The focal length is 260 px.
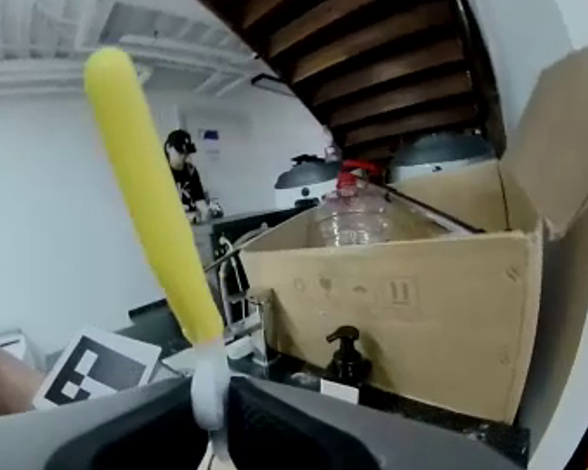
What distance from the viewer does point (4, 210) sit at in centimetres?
122.3

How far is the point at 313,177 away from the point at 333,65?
2.981ft

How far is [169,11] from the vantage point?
4.431 feet

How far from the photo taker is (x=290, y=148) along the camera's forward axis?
3.704m

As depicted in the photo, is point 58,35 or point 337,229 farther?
point 58,35

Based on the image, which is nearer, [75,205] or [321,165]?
[321,165]

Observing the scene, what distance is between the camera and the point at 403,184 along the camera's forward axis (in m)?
0.804

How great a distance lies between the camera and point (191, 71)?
96.27 inches

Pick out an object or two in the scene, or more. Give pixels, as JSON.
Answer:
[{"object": "yellow handle", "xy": [151, 207]}]

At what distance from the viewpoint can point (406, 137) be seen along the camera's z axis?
2166 millimetres

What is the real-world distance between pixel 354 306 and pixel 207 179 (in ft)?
8.774

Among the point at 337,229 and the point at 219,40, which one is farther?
the point at 219,40

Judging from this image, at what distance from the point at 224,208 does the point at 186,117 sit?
1.124 m

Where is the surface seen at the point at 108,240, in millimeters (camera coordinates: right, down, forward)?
(-1593, 30, 1885)

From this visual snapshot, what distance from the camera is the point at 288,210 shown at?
46.54 inches

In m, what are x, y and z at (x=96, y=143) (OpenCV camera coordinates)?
(-1.708, -0.870, 1.830)

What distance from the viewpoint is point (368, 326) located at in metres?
0.405

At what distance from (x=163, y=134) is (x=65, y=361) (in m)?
2.785
